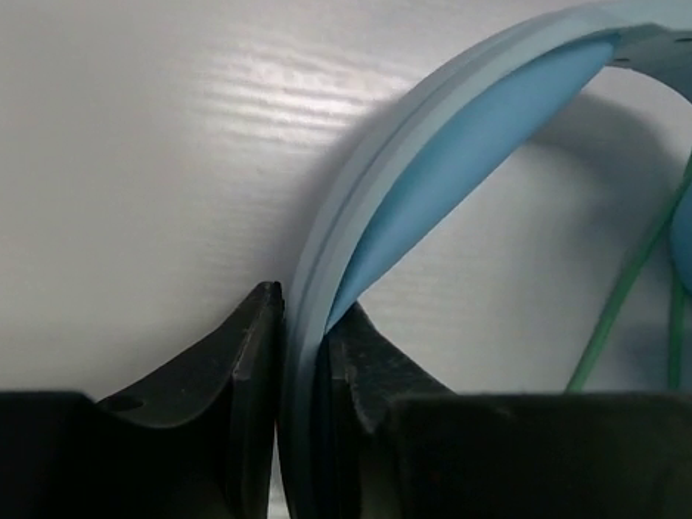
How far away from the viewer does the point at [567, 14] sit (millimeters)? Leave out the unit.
117

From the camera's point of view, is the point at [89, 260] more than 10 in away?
no

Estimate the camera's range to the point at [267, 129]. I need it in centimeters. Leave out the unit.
15.2

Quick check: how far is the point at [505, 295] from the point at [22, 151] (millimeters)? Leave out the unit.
137

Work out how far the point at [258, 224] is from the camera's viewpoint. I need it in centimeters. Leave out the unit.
15.2

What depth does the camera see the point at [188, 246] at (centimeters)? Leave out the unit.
14.7

